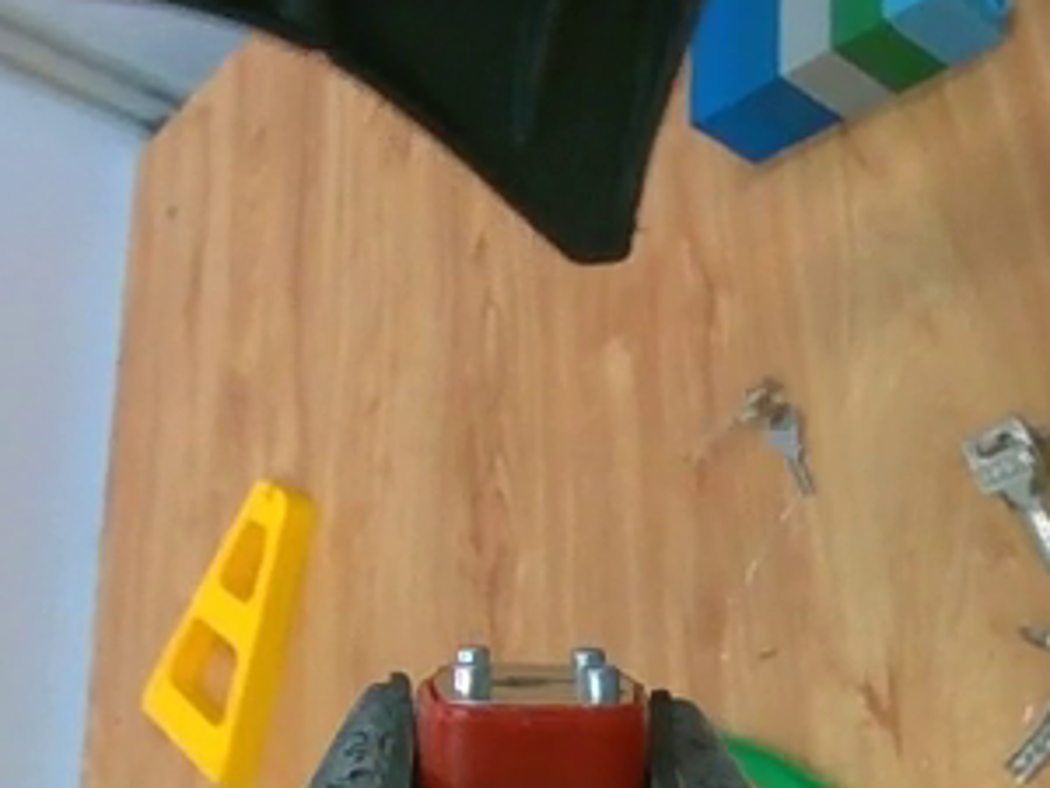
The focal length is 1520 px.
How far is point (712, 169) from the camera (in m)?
0.52
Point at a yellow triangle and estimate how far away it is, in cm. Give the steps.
Position in the image: (218, 670)
Edge pixels: (191, 757), (274, 486)
Size in the image = √((274 − 191)² + (757 − 486)²) = 283 px
Real size ≈ 12.4 cm
Depth = focal length × real size / size in the image = 1520 × 12.4 / 283 = 66.6 cm
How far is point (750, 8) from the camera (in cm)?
47.3
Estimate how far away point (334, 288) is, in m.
0.70
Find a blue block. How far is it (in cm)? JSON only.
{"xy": [950, 1], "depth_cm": 42.1}
